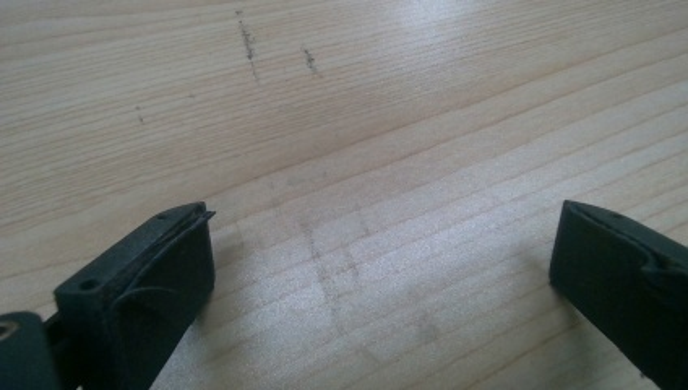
**Depth of point (571, 127) from the viewer? Answer in a sentence.**
The camera is 122 millimetres from point (571, 127).

**Find the distance between point (326, 325) and the camera. Answer in a sentence.**
It's about 93 millimetres away.

**What's the camera depth reading for point (627, 267)? Answer in a sentence.**
It's 65 millimetres away.

**Tell me the distance between the camera and point (570, 329). Answer in a sentence.**
It's 93 millimetres away.

**Report the depth value at point (560, 286). Tell me briefly.**
Looks like 94 millimetres.

**How far does the camera sit from point (253, 298)? Answer in a sentence.**
I'd estimate 96 millimetres.

